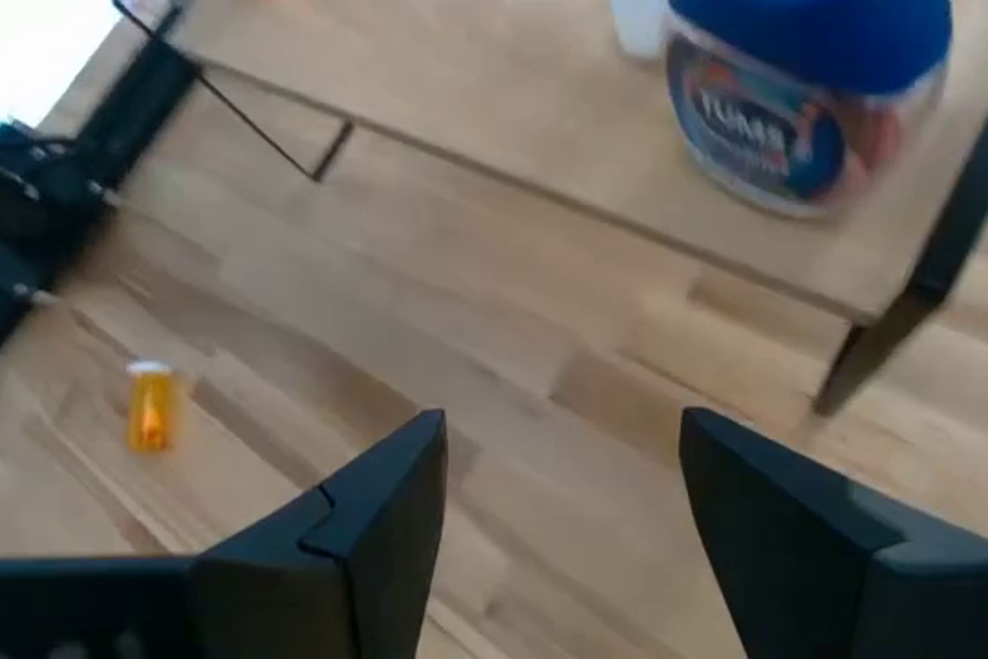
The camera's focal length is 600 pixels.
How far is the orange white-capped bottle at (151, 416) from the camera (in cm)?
43.3
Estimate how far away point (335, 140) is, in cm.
47.8
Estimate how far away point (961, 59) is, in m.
0.198
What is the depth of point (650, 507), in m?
0.322
